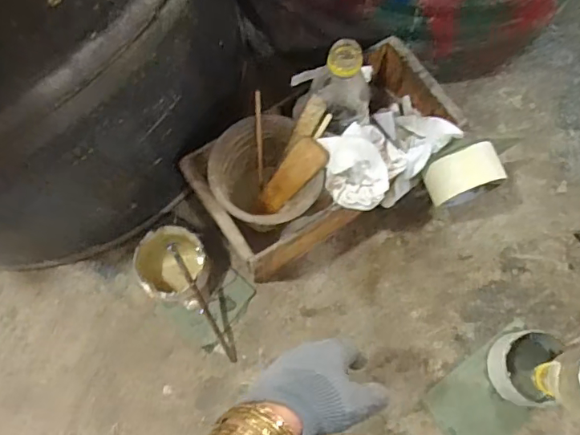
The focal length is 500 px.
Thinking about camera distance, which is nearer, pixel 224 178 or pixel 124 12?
pixel 124 12

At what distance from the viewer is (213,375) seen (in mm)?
593

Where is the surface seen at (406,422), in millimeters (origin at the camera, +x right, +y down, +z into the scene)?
(134, 236, 572)

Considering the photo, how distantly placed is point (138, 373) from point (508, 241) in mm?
493

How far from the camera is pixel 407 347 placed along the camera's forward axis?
1.974 ft

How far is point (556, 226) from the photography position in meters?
0.65

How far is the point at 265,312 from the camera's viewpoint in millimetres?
616

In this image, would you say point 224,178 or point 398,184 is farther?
point 398,184

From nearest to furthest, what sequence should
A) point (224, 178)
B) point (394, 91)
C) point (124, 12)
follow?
point (124, 12) → point (224, 178) → point (394, 91)

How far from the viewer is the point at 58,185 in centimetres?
45.5

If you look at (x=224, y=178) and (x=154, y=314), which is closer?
(x=224, y=178)

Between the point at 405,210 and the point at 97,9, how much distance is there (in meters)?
0.45

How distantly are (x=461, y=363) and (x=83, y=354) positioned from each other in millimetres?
453

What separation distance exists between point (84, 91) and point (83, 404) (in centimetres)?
37.9

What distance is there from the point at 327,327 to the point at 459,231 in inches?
8.45

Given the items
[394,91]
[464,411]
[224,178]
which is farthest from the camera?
[394,91]

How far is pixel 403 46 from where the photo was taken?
600 millimetres

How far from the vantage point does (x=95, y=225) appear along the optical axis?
559mm

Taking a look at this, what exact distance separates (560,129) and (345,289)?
393mm

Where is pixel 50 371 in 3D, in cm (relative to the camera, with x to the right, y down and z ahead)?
(-28.2, 18.1, 58.9)

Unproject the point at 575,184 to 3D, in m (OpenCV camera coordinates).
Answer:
(0.389, -0.044, 0.672)

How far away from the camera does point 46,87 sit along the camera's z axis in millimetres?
346

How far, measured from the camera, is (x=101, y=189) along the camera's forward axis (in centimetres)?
50.3
